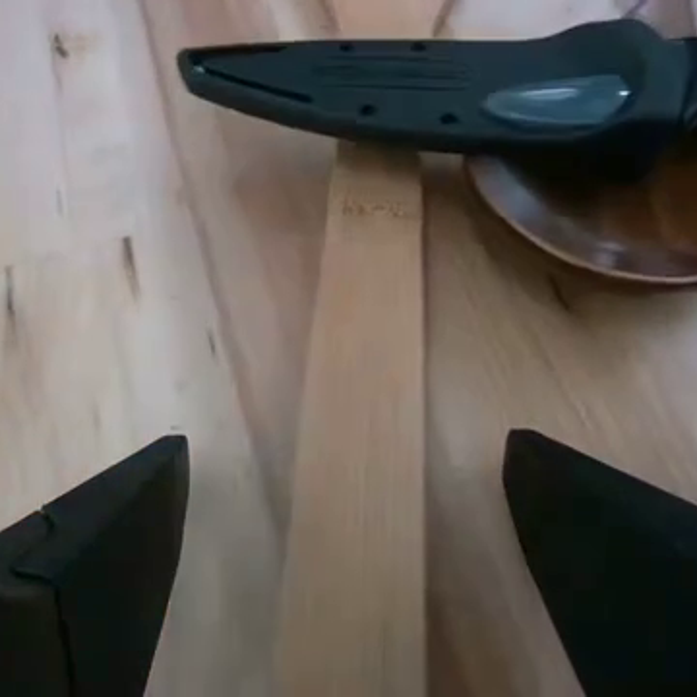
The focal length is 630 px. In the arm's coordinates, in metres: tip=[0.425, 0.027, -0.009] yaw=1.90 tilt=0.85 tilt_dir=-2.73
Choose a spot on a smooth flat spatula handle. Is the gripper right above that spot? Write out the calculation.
Smooth flat spatula handle: at (364, 388)
Going straight down, the gripper lands at: (356, 466)
Error right in the picture ~ 0.002 m
Error up in the picture ~ 0.015 m
Picture right, in the arm's axes = (cos(yaw), sin(yaw)) = (cos(1.90), sin(1.90)) = (-0.323, 0.946)
Picture up, in the arm's axes = (-sin(yaw), cos(yaw)) = (-0.946, -0.323)
Move = error right * picture right + error up * picture up = 0.002 * (-0.323, 0.946) + 0.015 * (-0.946, -0.323) = (-0.015, -0.003) m
New position = tip + move = (0.425, 0.027) + (-0.015, -0.003) = (0.410, 0.024) m
Length of the move = sqrt((-0.015)**2 + (-0.003)**2) = 0.015 m
Lined up (within 0.02 m)? 0.015 < 0.02, so yes
